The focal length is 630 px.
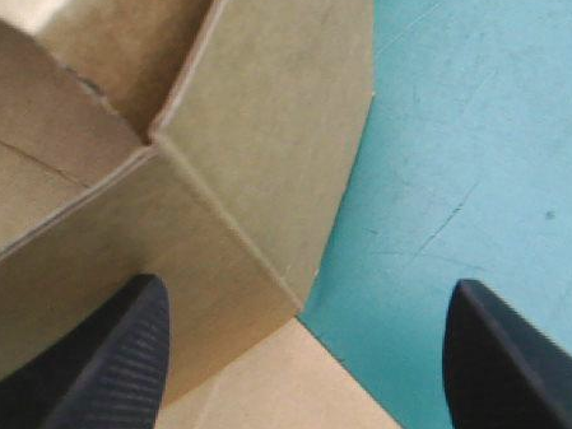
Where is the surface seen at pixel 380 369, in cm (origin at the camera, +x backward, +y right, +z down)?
(-26.7, 3.9, 6.4)

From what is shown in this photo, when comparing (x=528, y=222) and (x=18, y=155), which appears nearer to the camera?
(x=528, y=222)

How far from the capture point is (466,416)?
110 millimetres

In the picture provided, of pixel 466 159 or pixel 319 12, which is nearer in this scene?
pixel 319 12

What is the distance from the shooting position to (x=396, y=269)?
271 millimetres

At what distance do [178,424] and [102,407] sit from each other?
19.5 centimetres

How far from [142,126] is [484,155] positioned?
0.643 ft

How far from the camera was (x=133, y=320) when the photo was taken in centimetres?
10.1

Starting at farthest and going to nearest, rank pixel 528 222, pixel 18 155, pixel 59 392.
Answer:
pixel 18 155 → pixel 528 222 → pixel 59 392

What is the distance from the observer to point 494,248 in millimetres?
266

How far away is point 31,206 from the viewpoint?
0.302m

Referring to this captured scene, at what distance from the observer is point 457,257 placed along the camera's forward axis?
0.879 ft

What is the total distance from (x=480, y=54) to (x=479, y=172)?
5.5 cm

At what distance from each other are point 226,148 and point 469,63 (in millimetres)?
189

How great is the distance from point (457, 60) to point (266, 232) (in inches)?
6.16

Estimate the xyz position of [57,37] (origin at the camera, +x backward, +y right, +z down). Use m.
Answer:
(-0.087, -0.032, -0.025)

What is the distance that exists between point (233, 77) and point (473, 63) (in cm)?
19.1

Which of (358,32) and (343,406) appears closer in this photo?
(358,32)

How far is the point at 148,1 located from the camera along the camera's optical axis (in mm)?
100

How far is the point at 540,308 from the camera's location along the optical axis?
260 millimetres

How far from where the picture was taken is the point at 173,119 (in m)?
0.102

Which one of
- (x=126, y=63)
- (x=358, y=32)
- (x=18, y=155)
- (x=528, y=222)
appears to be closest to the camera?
(x=126, y=63)

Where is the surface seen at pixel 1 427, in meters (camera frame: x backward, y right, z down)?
(-0.074, -0.032, 0.023)
